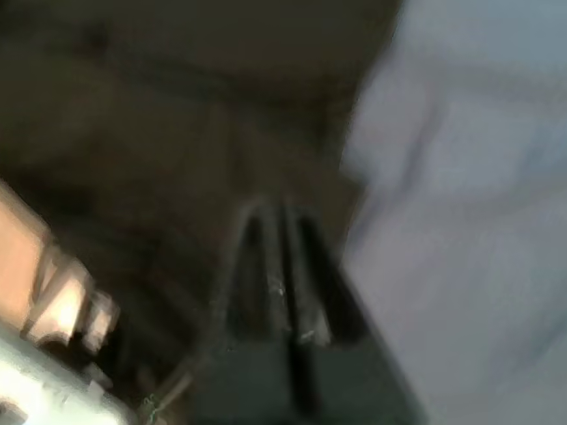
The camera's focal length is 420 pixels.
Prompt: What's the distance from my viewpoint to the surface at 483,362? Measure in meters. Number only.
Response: 0.234

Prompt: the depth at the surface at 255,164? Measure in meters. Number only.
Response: 0.253

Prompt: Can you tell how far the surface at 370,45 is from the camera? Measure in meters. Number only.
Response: 0.232

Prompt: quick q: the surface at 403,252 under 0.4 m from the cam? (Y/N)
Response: Y

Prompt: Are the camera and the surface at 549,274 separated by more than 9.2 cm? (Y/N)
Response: Y

